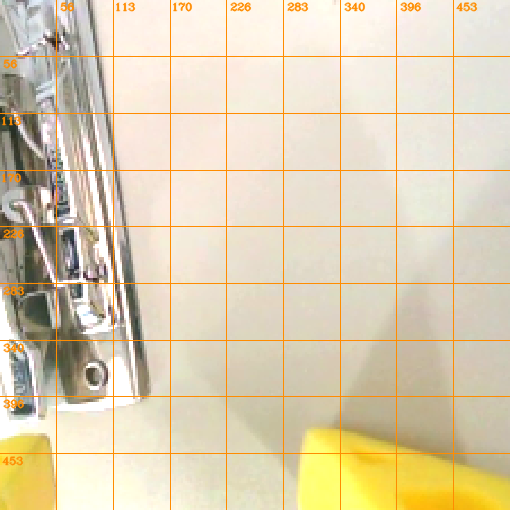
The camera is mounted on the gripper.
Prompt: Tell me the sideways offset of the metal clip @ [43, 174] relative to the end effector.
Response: left 2.7 centimetres

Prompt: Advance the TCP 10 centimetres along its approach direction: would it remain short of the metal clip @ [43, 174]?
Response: no

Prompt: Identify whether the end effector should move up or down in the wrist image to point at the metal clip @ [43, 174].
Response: up

